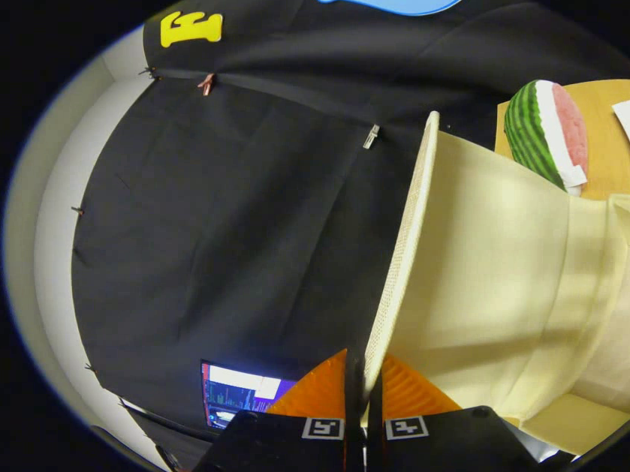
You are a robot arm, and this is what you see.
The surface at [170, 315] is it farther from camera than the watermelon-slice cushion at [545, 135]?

yes

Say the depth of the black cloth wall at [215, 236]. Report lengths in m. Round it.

0.82m

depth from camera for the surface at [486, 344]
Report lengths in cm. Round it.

14cm

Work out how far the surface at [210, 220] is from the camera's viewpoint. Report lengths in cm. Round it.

81cm

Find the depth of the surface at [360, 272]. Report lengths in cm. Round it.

84cm

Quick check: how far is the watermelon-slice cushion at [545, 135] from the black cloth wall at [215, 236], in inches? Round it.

37in

